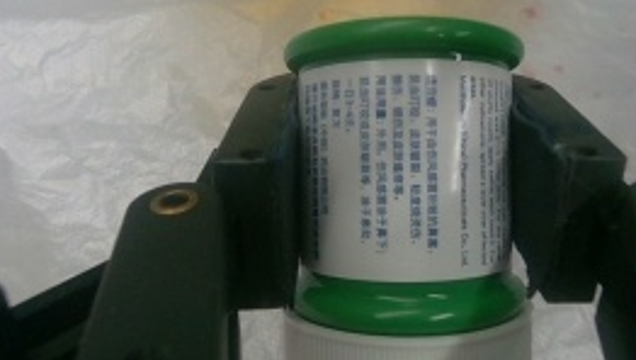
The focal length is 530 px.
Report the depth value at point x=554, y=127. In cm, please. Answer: ~8.5 cm
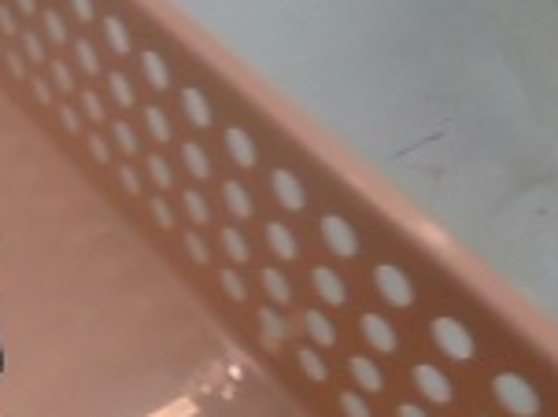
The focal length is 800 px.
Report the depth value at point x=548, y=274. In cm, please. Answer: ~23.4 cm
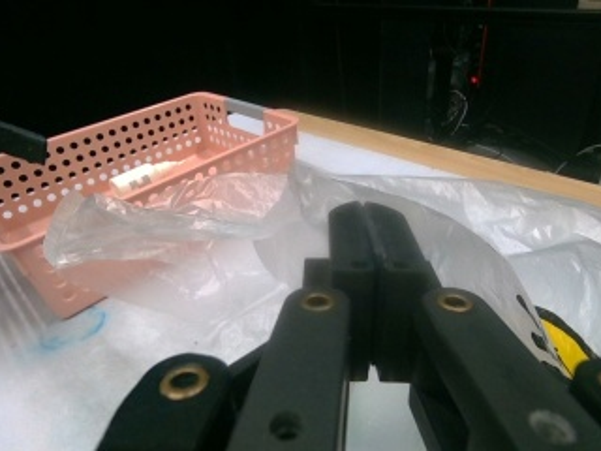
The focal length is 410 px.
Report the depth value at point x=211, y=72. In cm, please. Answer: ~111.6 cm
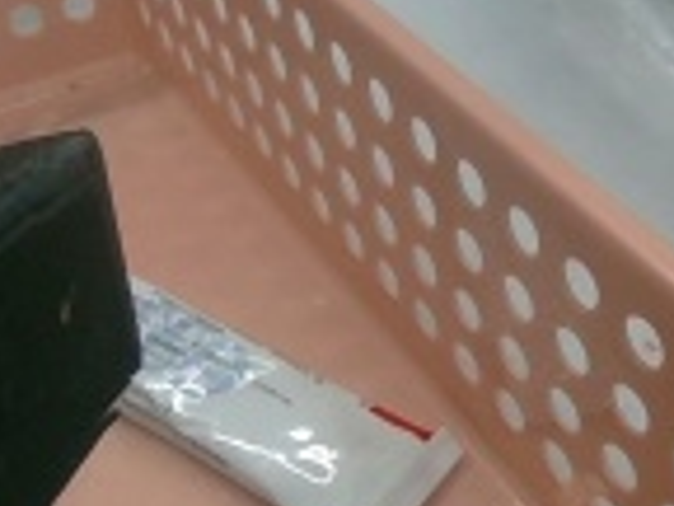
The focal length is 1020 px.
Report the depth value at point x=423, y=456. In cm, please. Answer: ~21.1 cm
